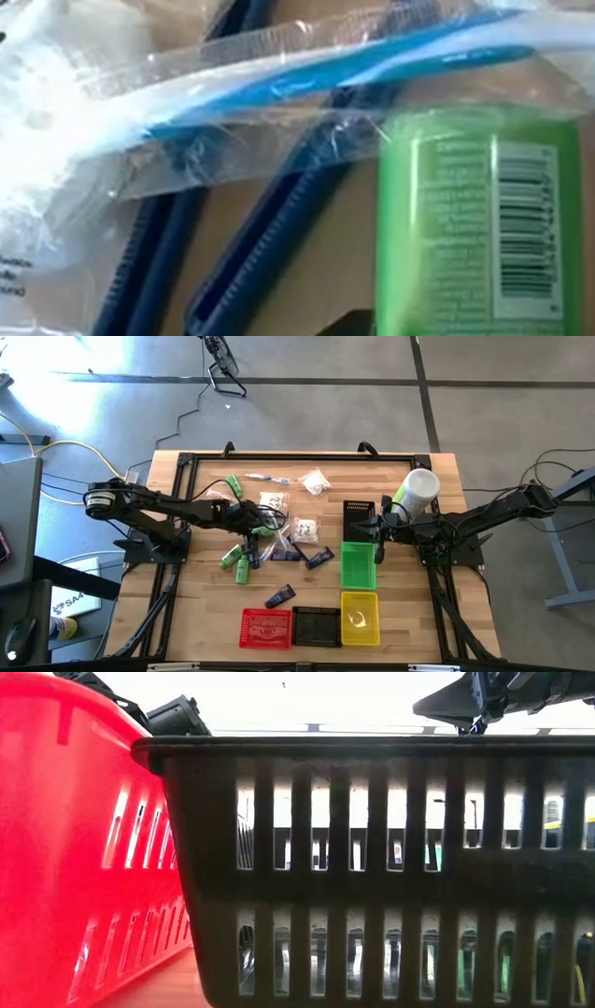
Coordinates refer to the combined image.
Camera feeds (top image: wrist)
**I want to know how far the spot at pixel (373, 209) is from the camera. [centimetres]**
13.5 centimeters

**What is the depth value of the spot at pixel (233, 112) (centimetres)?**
12.9 centimeters

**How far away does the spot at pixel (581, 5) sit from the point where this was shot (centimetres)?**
12.3 centimeters

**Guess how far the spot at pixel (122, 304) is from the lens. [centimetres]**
13.7 centimeters

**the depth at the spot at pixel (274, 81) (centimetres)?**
12.2 centimeters

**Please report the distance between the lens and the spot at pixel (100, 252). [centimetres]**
13.7 centimeters

